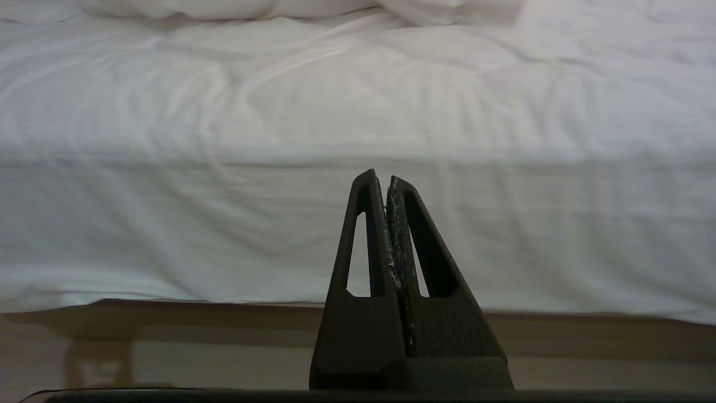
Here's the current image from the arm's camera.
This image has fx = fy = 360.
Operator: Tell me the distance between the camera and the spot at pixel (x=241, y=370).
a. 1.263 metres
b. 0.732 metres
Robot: b
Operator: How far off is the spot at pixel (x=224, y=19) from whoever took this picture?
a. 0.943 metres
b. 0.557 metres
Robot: b
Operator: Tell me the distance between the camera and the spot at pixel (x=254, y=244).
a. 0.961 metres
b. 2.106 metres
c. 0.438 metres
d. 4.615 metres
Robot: c
